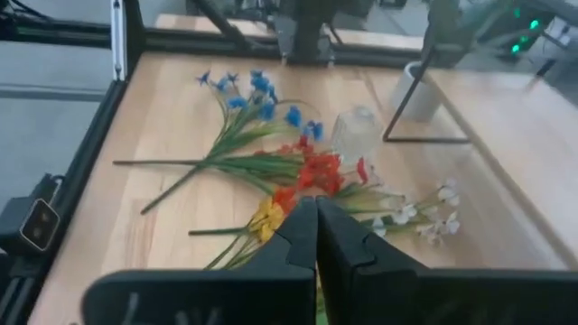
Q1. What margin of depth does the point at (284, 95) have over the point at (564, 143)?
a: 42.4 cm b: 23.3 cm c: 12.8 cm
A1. b

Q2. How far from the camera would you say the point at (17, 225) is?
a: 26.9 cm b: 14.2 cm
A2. a

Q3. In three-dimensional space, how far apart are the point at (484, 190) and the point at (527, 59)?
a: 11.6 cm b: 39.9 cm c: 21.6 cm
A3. c

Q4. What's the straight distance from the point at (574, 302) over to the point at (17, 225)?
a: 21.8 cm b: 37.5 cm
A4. b

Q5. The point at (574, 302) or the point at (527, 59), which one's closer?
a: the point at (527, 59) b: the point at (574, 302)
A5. b

